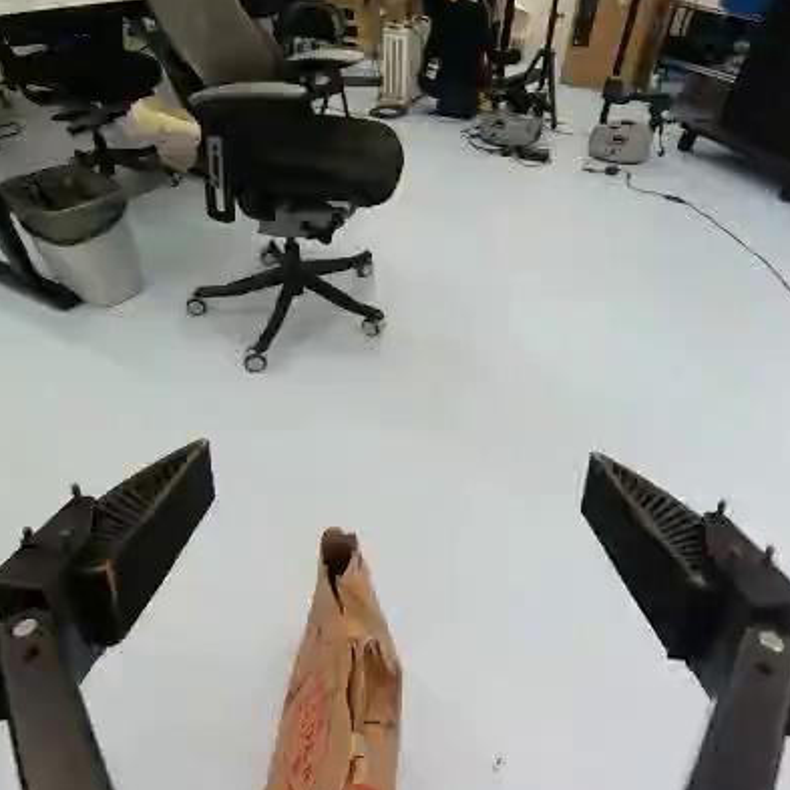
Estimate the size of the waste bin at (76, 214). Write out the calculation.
Physical size ≈ 49.8 cm
Opposite edges: (46, 169), (130, 297)
Size in the image = √((130 - 46)² + (297 - 169)²) = 153 px
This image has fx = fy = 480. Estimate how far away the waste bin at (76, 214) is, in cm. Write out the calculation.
Depth = focal length × physical size / size in the image = 480 × 49.8 / 153 = 156.2 cm
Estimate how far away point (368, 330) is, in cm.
160.0
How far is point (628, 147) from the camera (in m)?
2.784
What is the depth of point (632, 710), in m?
0.831
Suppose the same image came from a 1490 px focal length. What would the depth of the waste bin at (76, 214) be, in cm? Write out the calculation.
Depth = focal length × physical size / size in the image = 1490 × 49.8 / 153 = 485.0 cm
